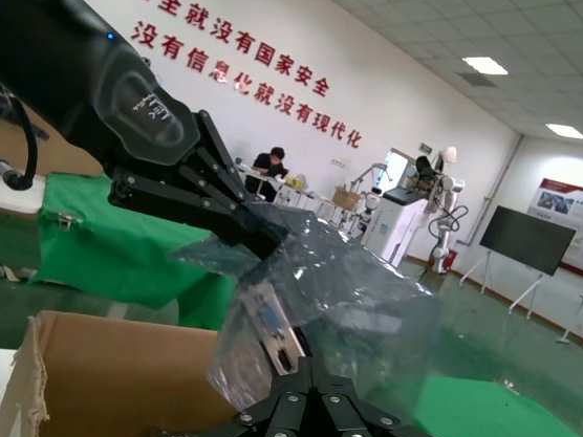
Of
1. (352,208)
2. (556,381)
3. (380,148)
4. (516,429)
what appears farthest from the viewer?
(380,148)

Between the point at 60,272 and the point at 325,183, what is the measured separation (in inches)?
273.09

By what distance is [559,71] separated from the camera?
6.11m

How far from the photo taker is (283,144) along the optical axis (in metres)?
7.33

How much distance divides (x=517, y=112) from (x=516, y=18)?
3422 millimetres

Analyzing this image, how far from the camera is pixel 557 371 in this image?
195.55 inches

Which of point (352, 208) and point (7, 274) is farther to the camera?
point (352, 208)

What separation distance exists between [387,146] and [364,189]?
0.98m

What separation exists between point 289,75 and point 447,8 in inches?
103.48

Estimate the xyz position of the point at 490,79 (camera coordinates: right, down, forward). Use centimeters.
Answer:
(357.1, -250.9, 736.3)

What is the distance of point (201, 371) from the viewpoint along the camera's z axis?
45.3cm

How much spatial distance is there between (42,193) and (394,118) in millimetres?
7683

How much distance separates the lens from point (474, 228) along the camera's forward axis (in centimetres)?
969.9

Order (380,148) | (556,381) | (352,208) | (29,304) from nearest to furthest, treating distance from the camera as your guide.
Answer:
(29,304) < (556,381) < (352,208) < (380,148)

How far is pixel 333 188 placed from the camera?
7.94 metres

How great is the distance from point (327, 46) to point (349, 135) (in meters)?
1.65

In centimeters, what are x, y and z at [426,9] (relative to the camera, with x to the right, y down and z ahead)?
(199.7, -309.4, 605.5)

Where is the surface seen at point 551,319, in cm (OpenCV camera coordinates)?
(489.0, 189.6, 772.8)

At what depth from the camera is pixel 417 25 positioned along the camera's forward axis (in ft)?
21.69

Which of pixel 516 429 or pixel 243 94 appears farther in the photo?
pixel 243 94

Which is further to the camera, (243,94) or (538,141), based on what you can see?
(538,141)

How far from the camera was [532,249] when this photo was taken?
754.4cm

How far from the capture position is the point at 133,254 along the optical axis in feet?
3.85
